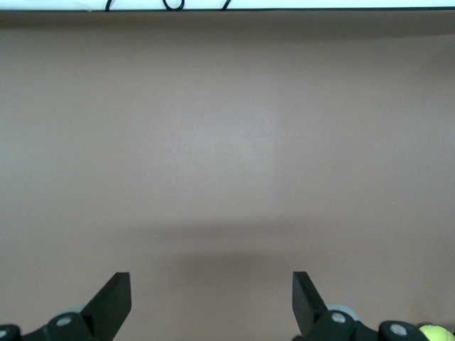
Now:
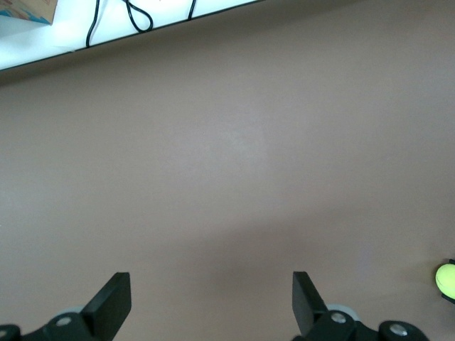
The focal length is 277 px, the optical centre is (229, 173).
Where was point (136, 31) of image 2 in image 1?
[164, 7]
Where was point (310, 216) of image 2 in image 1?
[303, 244]
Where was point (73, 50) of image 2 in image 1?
[90, 10]
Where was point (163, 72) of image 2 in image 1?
[183, 58]
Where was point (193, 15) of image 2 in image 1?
[229, 7]
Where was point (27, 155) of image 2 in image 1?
[10, 112]
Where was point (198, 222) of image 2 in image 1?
[186, 226]
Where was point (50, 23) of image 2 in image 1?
out of view
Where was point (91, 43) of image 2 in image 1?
[111, 8]
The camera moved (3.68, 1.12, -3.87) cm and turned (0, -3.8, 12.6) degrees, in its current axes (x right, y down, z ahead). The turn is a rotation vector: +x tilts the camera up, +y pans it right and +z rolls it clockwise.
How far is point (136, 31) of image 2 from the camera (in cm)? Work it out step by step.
In image 1: (164, 7)
Lens distortion: small
Corrected for the turn = (164, 7) rotated by (0, 3.8, -12.6) degrees = (149, 26)
Shift in x = 149 - 136 = 13 px
Pixels from centre = 149 - 229 = -80 px
Depth = (focal length · move right - pixels from centre · move ahead) / shift = (277 · 3.68 - (-80) · (-3.87)) / 13 = (1019.36 - 309.6) / 13 = 709.76 / 13 = 54.6 cm
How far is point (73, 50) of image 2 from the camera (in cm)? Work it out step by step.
In image 1: (90, 10)
Lens distortion: small
Corrected for the turn = (90, 10) rotated by (0, 3.8, -12.6) degrees = (82, 47)
Shift in x = 82 - 73 = 9 px, too small to triangulate
Depth by eye ≈ 55.5 cm
